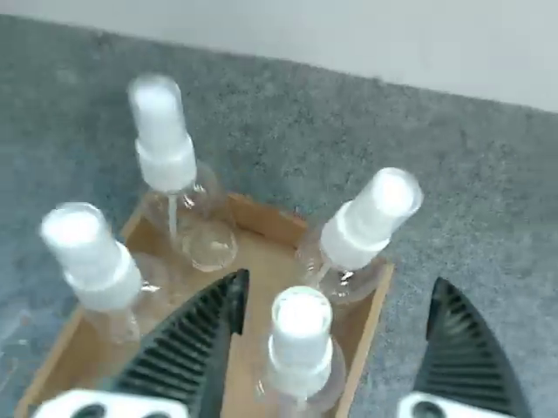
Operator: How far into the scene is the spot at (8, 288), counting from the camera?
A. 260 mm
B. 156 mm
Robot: A
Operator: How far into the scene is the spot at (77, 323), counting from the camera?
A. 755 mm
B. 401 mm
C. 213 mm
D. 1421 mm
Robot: C
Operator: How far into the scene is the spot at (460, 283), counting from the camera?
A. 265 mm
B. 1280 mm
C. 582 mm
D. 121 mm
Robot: A
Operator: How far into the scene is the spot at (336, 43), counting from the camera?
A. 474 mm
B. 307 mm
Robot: B
